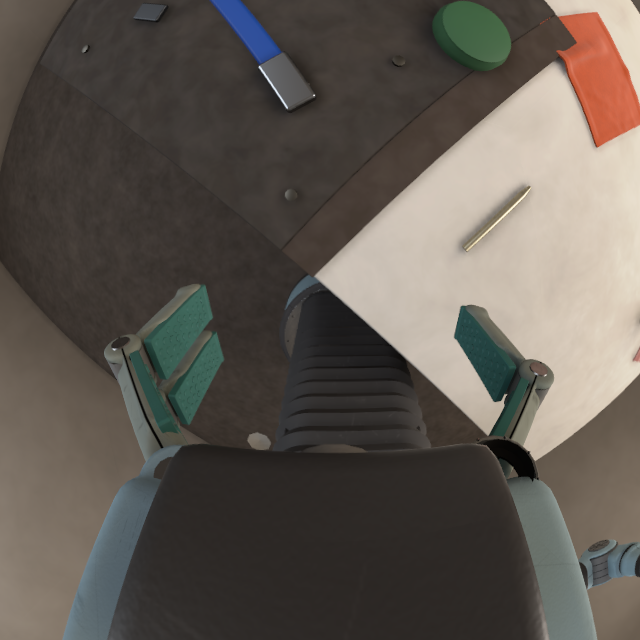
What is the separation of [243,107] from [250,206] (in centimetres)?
13.8

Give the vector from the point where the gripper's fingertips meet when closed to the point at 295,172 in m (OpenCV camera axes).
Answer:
(-0.039, -0.188, 0.192)

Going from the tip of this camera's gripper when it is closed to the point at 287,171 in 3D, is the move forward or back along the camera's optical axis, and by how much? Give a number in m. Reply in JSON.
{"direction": "forward", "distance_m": 0.192}

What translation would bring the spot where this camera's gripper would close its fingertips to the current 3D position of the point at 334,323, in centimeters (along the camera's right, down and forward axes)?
(3.3, 0.9, 65.8)

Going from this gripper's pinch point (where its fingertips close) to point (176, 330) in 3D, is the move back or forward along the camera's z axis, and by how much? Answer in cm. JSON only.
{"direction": "back", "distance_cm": 3.3}

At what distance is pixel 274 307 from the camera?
50.70 inches

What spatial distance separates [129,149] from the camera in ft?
2.97

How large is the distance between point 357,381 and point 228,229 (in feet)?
2.86

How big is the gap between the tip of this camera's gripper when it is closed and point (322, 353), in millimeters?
551

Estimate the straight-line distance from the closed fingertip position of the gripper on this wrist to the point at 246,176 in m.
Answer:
0.29

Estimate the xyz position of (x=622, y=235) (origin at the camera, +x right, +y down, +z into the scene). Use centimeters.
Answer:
(60.6, -16.9, 31.2)

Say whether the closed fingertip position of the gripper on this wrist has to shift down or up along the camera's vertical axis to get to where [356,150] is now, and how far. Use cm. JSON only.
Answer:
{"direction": "up", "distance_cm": 21.2}

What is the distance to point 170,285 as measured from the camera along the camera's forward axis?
1249 mm

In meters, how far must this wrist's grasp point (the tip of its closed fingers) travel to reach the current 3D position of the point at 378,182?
0.27

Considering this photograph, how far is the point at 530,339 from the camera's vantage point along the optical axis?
442 mm

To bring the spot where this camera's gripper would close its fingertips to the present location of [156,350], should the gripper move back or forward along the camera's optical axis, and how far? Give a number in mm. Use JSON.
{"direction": "back", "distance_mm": 46}

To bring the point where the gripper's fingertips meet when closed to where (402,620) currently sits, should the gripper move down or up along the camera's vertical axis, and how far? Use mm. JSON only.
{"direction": "down", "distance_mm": 17}

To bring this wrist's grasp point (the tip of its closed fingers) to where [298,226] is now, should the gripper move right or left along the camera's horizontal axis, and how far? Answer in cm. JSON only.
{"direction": "left", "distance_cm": 3.6}

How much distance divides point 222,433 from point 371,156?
1.97 metres

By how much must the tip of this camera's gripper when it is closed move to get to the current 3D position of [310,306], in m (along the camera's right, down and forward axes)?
(-0.038, -0.045, 0.779)
